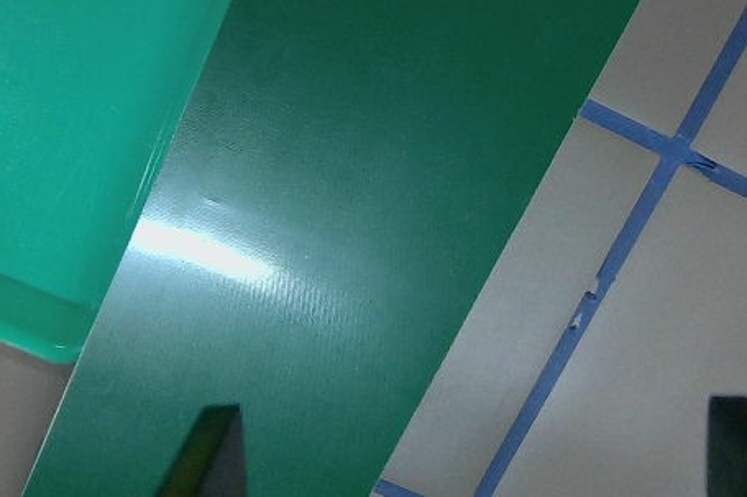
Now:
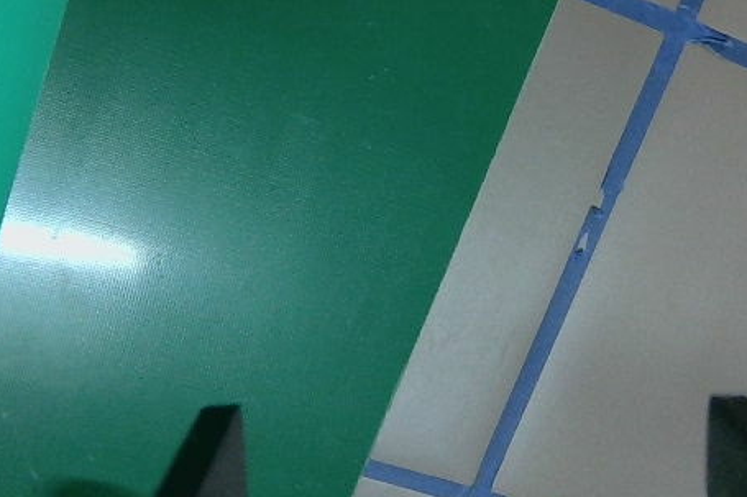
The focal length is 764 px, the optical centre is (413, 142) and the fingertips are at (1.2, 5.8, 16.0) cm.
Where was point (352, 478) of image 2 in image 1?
[368, 484]
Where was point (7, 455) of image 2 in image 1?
[103, 445]
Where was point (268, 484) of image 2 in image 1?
[296, 486]
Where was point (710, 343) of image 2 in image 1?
[681, 418]
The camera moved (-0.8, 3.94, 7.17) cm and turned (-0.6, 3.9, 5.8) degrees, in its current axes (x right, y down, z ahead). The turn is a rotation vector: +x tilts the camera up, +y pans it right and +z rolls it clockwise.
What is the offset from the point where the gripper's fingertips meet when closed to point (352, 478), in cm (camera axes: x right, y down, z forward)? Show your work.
Match in image 1: (368, 484)
Lens distortion: small
With the camera's turn undone = (368, 484) rotated by (0.6, -3.9, -5.8) degrees = (350, 481)
Shift in y = 481 - 478 = 3 px, too small to triangulate
Depth ≈ 28.6 cm
Right of the camera = (x - centre x) · depth / focal length = (352 - 413) · 28.6 / 764 = -2.3 cm
Down from the camera = (y - centre y) · depth / focal length = (478 - 142) · 28.6 / 764 = 12.6 cm
Offset = (right, down, depth) - fingertips = (-2.3, 12.6, 28.6) - (1.2, 5.8, 16.0) = (-3.5, 6.8, 12.6) cm
Between the fingers? no
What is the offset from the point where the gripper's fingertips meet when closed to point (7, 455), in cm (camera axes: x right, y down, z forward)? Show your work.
Match in image 1: (103, 445)
Lens distortion: small
With the camera's turn undone = (103, 445) rotated by (0.6, -3.9, -5.8) degrees = (75, 478)
Shift in x = 75 - 7 = 68 px
Pixels from centre = 75 - 413 = -338 px
Depth = (focal length · move right - pixels from centre · move ahead) / shift = (764 · (-0.8) - (-338) · 7.17) / 68 = (-611.2 - (-2423.46)) / 68 = 1812.26 / 68 = 26.7 cm
Right of the camera = (x - centre x) · depth / focal length = (7 - 413) · 26.7 / 764 = -14.2 cm
Down from the camera = (y - centre y) · depth / focal length = (455 - 142) · 26.7 / 764 = 10.9 cm
Offset = (right, down, depth) - fingertips = (-14.2, 10.9, 26.7) - (1.2, 5.8, 16.0) = (-15.4, 5.1, 10.7) cm
Between the fingers? no
